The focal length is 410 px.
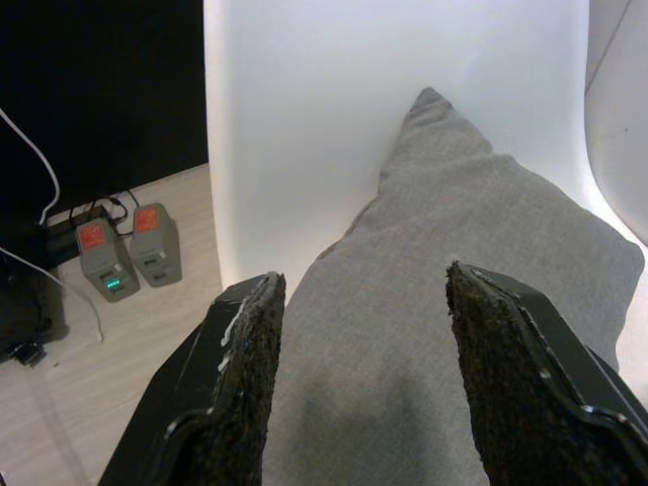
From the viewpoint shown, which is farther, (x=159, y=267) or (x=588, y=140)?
(x=159, y=267)

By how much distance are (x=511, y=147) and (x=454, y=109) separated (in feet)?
0.25

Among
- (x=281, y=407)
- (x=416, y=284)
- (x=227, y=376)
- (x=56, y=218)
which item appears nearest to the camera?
(x=227, y=376)

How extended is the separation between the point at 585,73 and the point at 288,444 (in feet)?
1.42

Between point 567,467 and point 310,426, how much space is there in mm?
196

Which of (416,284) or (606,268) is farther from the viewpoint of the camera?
(606,268)

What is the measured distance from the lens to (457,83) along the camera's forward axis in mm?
372

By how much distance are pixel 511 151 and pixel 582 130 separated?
0.257 ft

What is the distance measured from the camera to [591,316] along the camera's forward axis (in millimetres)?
281

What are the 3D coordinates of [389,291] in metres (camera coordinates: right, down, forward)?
(0.042, 0.031, 0.273)

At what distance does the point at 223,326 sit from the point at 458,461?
0.657 feet

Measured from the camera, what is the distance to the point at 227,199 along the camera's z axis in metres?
0.34

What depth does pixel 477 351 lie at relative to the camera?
0.292 ft

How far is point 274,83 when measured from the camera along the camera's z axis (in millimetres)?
310

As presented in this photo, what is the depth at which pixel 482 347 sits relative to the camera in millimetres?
85

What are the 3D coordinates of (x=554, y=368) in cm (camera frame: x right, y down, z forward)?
(3.6, 1.9, 6.4)

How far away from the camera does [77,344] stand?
84.5 cm

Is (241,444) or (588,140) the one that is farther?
(588,140)

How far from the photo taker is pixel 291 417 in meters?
0.24

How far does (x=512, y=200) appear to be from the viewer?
31.2 cm

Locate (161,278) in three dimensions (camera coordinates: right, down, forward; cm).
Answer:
(-36.0, 7.5, 89.3)

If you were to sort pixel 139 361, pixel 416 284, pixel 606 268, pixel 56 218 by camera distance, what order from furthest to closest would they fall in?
pixel 56 218
pixel 139 361
pixel 606 268
pixel 416 284

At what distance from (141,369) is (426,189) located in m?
0.73
